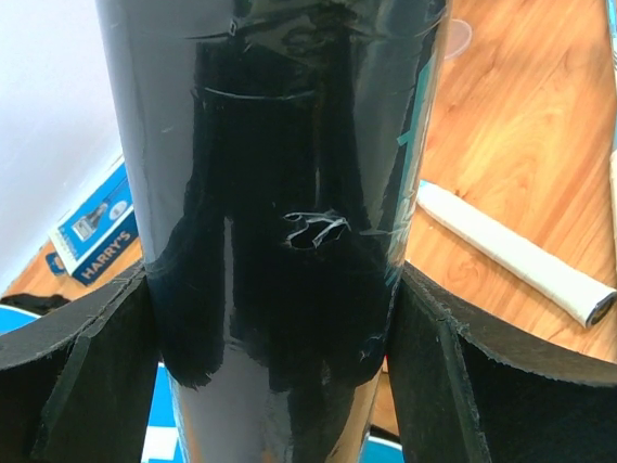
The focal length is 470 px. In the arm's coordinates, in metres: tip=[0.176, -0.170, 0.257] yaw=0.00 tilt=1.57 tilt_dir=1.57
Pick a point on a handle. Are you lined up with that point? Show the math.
Handle: pixel (582, 295)
Where the gripper would land if lowered straight down: (444, 432)
Offset right in the picture: about 0.110 m
Offset up in the picture: about 0.067 m
Picture right, in the arm's axes = (cos(yaw), sin(yaw)) = (cos(0.00), sin(0.00)) = (1.000, 0.000)
Picture up, in the arm's axes = (-sin(yaw), cos(yaw)) = (0.000, 1.000)
Move = offset right * picture right + offset up * picture up = 0.110 * (1.000, 0.000) + 0.067 * (0.000, 1.000) = (0.110, 0.067) m
Goal = tip + move = (0.176, -0.170) + (0.110, 0.067) = (0.286, -0.103) m
Distance to move = sqrt(0.110^2 + 0.067^2) = 0.129 m
Lined up (within 0.02 m)? 0.129 >= 0.02, so no
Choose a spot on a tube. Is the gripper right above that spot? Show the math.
Tube: pixel (275, 37)
Where the gripper would land if lowered straight down: (444, 432)
Offset right in the picture: about 0.041 m (as if seen from straight overhead; perspective puts the point's pixel left of the landing spot)
Offset up in the picture: about -0.014 m (as if seen from straight overhead; perspective puts the point's pixel above the landing spot)
Picture right, in the arm's axes = (cos(yaw), sin(yaw)) = (cos(0.00), sin(0.00)) = (1.000, 0.000)
Picture up, in the arm's axes = (-sin(yaw), cos(yaw)) = (0.000, 1.000)
Move = offset right * picture right + offset up * picture up = 0.041 * (1.000, 0.000) + (-0.014) * (0.000, 1.000) = (0.041, -0.014) m
Goal = tip + move = (0.176, -0.170) + (0.041, -0.014) = (0.217, -0.184) m
Distance to move = sqrt(0.041^2 + (-0.014)^2) = 0.043 m
Lined up (within 0.02 m)? 0.043 >= 0.02, so no
